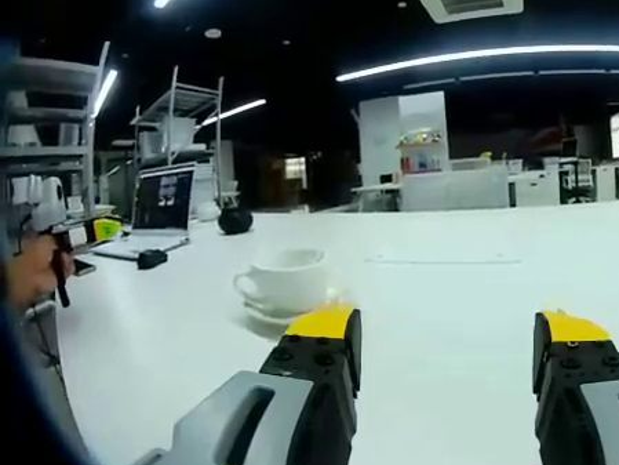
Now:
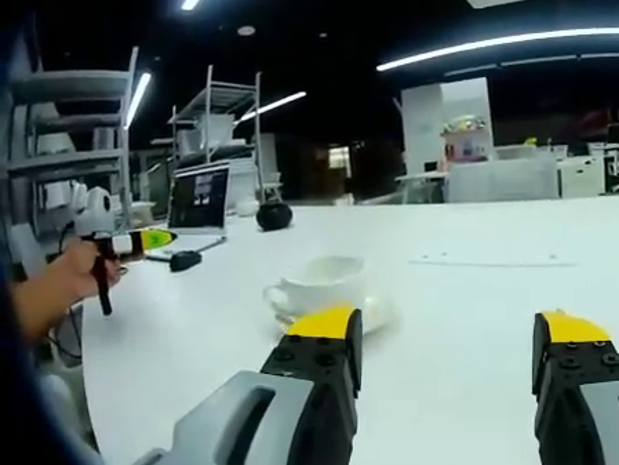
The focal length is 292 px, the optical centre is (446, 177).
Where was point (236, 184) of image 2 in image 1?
[197, 189]
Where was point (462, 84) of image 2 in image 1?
[420, 98]
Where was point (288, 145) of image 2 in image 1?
[246, 154]
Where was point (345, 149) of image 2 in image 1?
[301, 160]
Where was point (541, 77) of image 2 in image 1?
[498, 93]
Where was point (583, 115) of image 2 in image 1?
[538, 130]
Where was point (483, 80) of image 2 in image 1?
[440, 94]
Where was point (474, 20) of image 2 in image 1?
[436, 34]
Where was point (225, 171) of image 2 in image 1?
[190, 173]
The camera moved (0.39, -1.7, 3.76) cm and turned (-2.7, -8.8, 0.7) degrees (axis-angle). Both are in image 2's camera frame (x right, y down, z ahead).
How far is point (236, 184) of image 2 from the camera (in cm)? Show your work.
Same point in image 1: (197, 189)
Lens distortion: too large to triangulate
Depth ~ 214.5 cm
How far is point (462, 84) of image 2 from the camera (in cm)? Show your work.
Same point in image 1: (420, 98)
Lens distortion: small
Corrected for the turn = (420, 98) rotated by (2.7, 8.8, -0.7) degrees = (464, 83)
Disparity in x = 464 - 462 = 2 px, too small to triangulate
Depth ~ 427.4 cm
